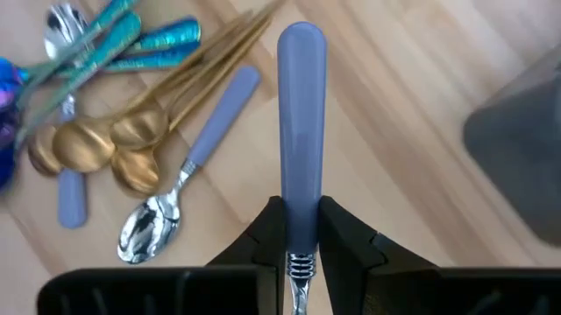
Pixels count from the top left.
how wide would u say the bluish handle near <302, 46> is
Use a full sentence. From the image, the width of the bluish handle near <302, 46> is estimated at 15 mm.
Please tell me how long the bluish handle near <302, 46> is. Use a full sentence. The maximum extent of the bluish handle near <302, 46> is roughly 79 mm.
farther from camera: the gold spoon near <135, 169> or the bluish handle near <302, 46>? Use a full sentence. Ranking the gold spoon near <135, 169> and the bluish handle near <302, 46> by depth, the farther comes out as the gold spoon.
